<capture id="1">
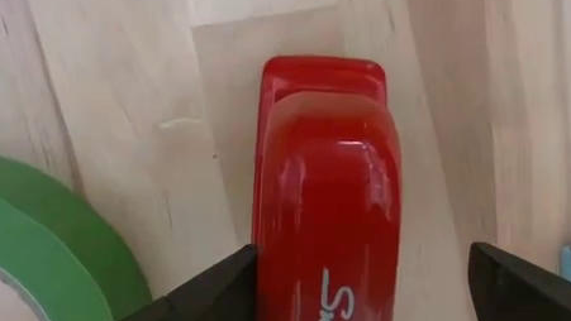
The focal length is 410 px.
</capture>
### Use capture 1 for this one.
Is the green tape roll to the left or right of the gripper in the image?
left

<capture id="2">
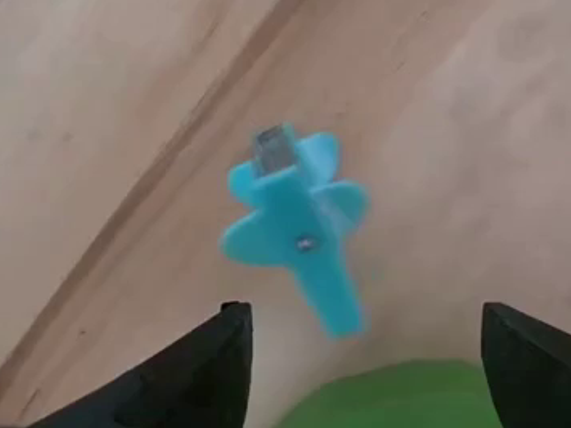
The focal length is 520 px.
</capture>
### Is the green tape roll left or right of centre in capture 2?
right

